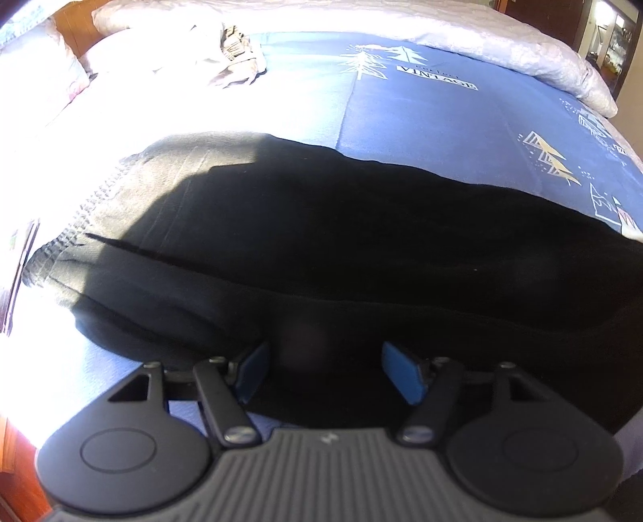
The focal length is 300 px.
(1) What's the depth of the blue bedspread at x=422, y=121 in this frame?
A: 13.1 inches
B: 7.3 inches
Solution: A
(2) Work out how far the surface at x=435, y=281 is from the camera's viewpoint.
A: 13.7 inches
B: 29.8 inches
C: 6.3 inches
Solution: C
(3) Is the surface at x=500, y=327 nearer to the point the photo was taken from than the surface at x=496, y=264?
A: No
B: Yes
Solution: B
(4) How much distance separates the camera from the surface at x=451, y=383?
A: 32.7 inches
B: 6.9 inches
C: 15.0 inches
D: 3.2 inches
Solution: D
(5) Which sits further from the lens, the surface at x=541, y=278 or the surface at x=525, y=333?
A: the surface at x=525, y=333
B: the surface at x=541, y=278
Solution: B
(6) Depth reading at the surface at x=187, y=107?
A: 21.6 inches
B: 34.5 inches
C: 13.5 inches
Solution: C
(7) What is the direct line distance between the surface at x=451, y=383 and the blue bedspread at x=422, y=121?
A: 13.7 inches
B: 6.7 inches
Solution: A
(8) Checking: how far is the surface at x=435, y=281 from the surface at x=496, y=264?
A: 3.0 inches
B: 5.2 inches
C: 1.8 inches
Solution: C
